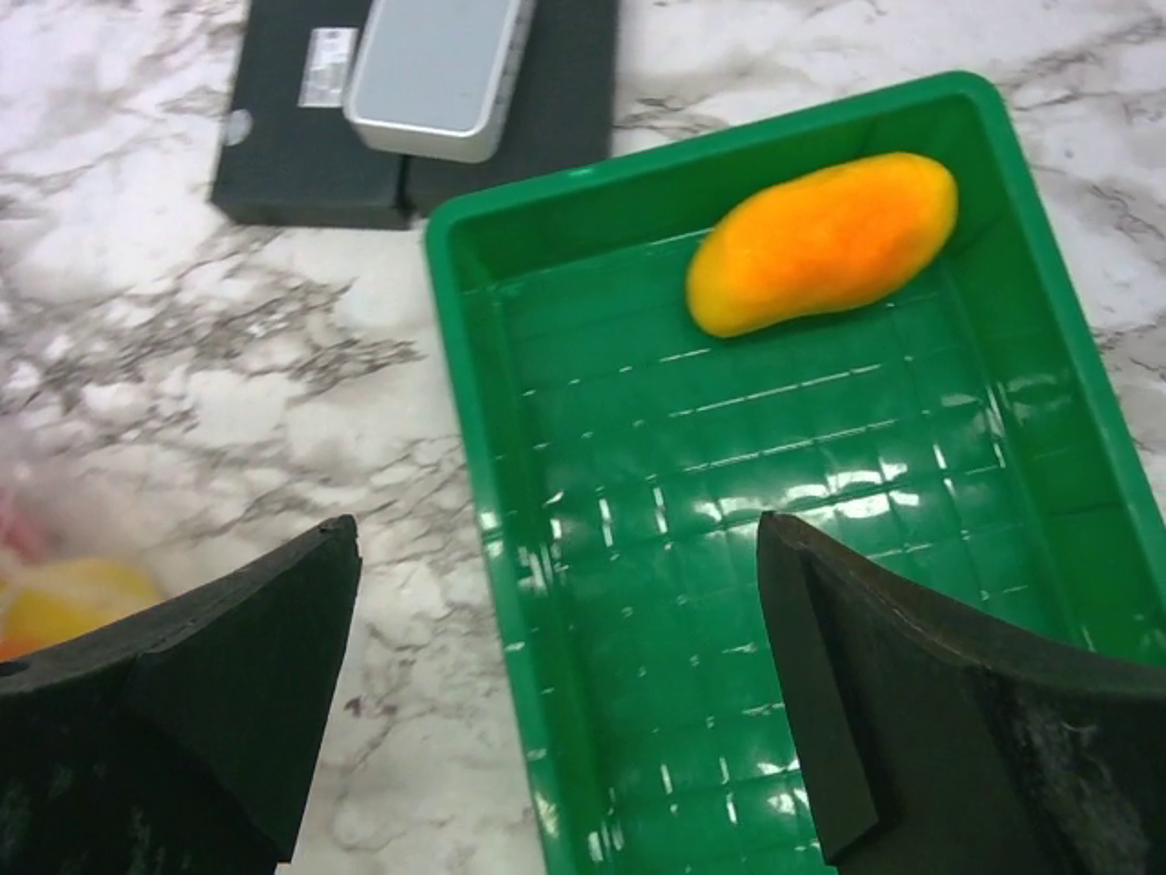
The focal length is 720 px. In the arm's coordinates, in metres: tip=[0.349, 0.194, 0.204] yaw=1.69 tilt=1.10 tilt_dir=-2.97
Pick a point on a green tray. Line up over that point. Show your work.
Green tray: at (478, 365)
Spot straight below the gripper: (624, 574)
Gap right in the picture ≈ -0.054 m
Gap up in the picture ≈ 0.085 m
Picture right, in the arm's axes = (cos(yaw), sin(yaw)) = (cos(1.69), sin(1.69)) = (-0.119, 0.993)
Picture up, in the arm's axes = (-sin(yaw), cos(yaw)) = (-0.993, -0.119)
Move = gap right * picture right + gap up * picture up = -0.054 * (-0.119, 0.993) + 0.085 * (-0.993, -0.119) = (-0.078, -0.064) m
Target = tip + move = (0.349, 0.194) + (-0.078, -0.064) = (0.271, 0.130) m
Distance to move = sqrt((-0.078)^2 + (-0.064)^2) = 0.101 m
Lined up to begin with (within 0.02 m)? 0.101 >= 0.02, so no
